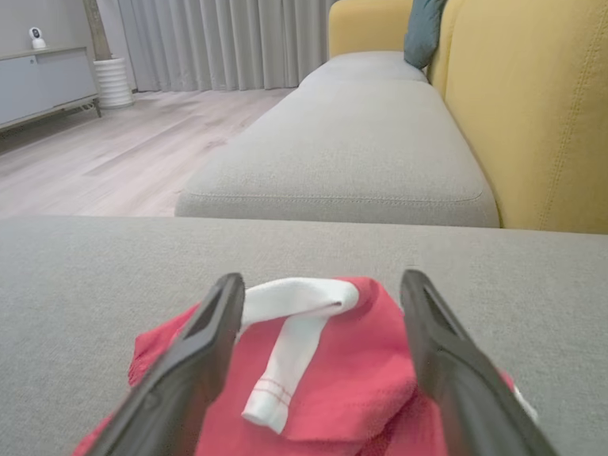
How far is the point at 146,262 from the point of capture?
0.398 m

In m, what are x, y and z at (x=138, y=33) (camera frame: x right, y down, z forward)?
(-1.561, -1.829, 3.814)

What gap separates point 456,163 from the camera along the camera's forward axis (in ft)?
2.273

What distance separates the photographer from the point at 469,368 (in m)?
0.073

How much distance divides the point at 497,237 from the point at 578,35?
26.8 cm

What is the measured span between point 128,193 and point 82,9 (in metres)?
2.507

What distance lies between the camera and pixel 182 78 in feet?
12.890

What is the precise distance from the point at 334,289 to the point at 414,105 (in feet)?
3.344

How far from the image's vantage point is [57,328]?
31.3 cm

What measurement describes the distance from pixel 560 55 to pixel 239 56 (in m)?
3.643

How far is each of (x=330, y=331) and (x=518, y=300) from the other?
195 millimetres

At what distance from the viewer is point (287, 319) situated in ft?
0.630

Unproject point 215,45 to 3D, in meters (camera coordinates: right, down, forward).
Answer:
(-0.819, -1.682, 3.734)

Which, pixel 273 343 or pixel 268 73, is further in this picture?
pixel 268 73

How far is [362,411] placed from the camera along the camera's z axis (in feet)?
0.531

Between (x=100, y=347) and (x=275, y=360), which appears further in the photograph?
(x=100, y=347)

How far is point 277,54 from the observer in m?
3.678

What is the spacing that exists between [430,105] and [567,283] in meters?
0.881

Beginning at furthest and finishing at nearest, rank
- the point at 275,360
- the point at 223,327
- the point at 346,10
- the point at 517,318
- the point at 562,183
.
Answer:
the point at 346,10 > the point at 562,183 > the point at 517,318 > the point at 275,360 > the point at 223,327

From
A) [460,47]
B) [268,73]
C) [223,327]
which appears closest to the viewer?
[223,327]

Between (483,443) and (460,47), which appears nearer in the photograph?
(483,443)

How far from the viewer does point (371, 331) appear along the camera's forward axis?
0.613 feet

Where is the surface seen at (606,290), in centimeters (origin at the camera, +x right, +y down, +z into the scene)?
(25.2, 5.2, 31.1)
